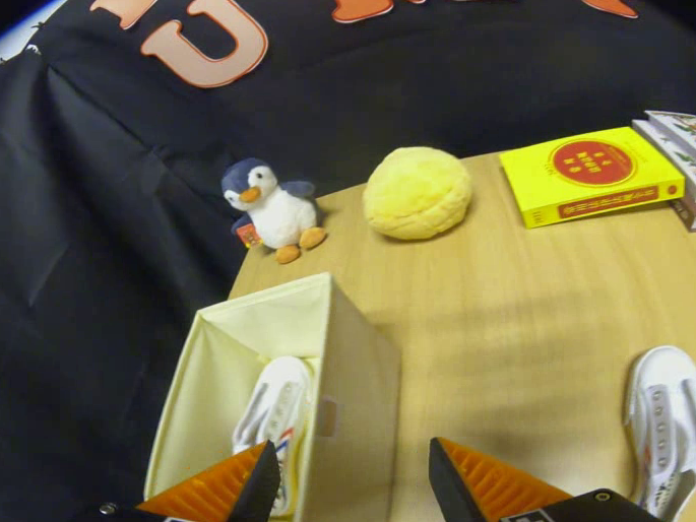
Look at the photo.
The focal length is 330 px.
the depth at the wooden table located at (551, 320)?
A) 9.8 centimetres
B) 17.8 centimetres
C) 32.3 centimetres

C) 32.3 centimetres

Which has more distance from the camera: point (567, 336) or the storage box located at (352, 389)?
A) the storage box located at (352, 389)
B) point (567, 336)

B) point (567, 336)

I'm trying to tell which is farther from the camera, point (282, 342) or point (462, 121).
A) point (282, 342)
B) point (462, 121)

B) point (462, 121)

What depth would a depth sensor at the camera report for point (432, 222)?
A) 45.3 centimetres
B) 83.0 centimetres

A) 45.3 centimetres

From the camera's point of view, which is nearer: point (388, 294) or point (561, 308)?
A) point (388, 294)
B) point (561, 308)

B) point (561, 308)

Distance of point (462, 121) relative to point (561, 308)?
A) 73.7 centimetres
B) 20.3 centimetres
C) 31.2 centimetres
D) 48.0 centimetres

D) 48.0 centimetres

Could you estimate how far point (365, 384) is from the camera?
A) 18.6 centimetres
B) 12.7 centimetres
C) 27.4 centimetres

C) 27.4 centimetres

